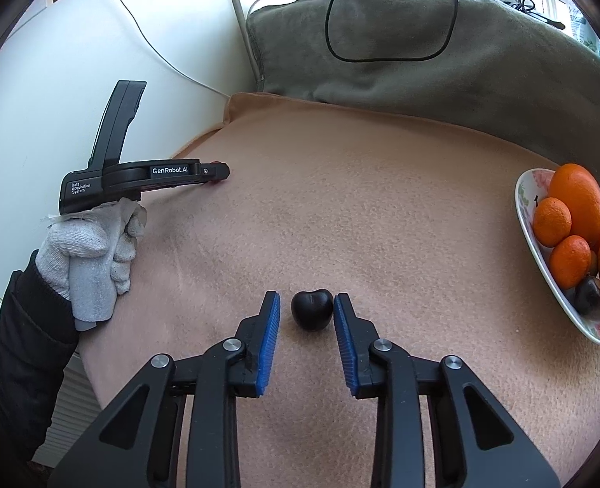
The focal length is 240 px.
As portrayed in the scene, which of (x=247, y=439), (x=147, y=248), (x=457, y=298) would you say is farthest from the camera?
(x=147, y=248)

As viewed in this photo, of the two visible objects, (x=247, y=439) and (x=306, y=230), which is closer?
(x=247, y=439)

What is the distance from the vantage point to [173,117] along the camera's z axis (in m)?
0.308

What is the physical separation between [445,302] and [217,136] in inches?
15.56

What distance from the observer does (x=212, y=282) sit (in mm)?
171

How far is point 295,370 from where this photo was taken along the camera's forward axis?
118 mm

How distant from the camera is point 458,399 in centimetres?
4.7

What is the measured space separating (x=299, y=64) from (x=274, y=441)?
446 mm

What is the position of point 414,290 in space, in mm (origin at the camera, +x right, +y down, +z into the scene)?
(71, 29, 135)

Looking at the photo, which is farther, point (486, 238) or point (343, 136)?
point (343, 136)

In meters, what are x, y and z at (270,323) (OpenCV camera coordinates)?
(-0.013, 0.034, 0.096)

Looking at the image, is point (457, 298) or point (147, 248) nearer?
point (457, 298)

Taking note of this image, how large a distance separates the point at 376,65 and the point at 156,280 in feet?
1.137

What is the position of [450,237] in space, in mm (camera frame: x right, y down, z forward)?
(112, -5, 152)

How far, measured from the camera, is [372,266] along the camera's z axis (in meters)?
0.154

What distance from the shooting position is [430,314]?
0.122 m

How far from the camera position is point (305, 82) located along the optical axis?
0.331 m

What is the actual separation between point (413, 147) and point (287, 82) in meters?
0.257

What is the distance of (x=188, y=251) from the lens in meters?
0.198

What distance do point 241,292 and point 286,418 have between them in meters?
0.089

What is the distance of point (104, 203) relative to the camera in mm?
146

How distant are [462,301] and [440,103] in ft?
0.754

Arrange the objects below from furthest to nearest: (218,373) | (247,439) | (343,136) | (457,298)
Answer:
1. (343,136)
2. (457,298)
3. (247,439)
4. (218,373)
